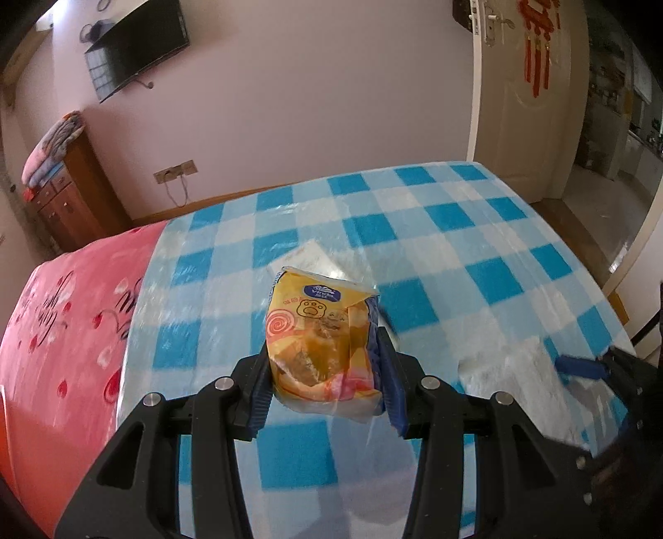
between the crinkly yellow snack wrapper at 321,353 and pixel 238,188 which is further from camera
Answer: It's pixel 238,188.
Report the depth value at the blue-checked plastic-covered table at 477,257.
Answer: Approximately 25.5 cm.
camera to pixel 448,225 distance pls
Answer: The camera is 29.3 cm from pixel 448,225.
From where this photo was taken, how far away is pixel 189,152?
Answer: Looks like 125.2 cm.
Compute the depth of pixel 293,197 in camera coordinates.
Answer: Estimated at 36.8 cm.
